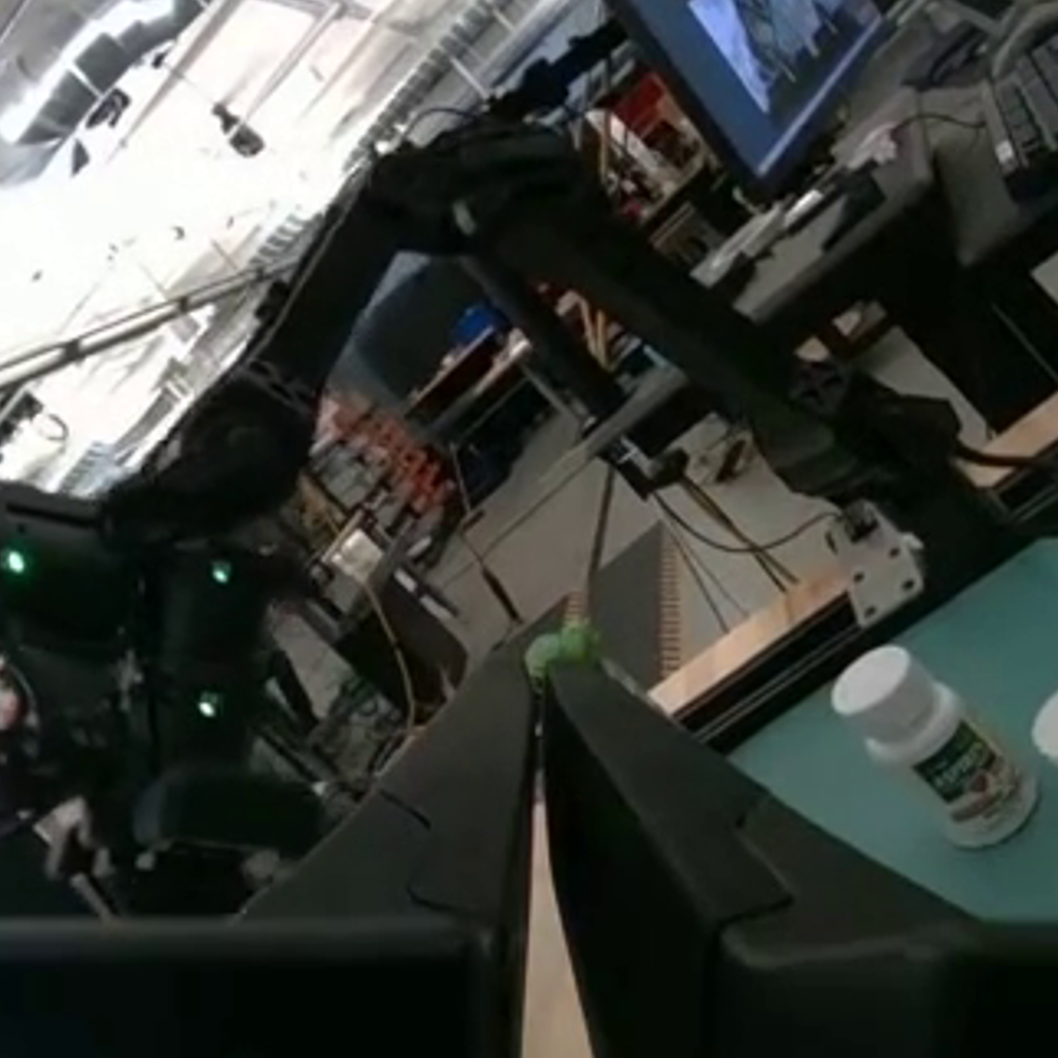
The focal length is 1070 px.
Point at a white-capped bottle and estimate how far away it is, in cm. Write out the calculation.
Position in the image: (901, 708)
Edges: (853, 664), (1013, 829)
Apparent size = sqrt((1013 - 853)**2 + (829 - 664)**2) = 230 px
True size ~ 10.1 cm
Distance from the camera = focal length * true size / apparent size = 1070 * 10.1 / 230 = 47.0 cm
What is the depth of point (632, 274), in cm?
61.4
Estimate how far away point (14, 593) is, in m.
0.434
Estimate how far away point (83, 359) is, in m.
4.502
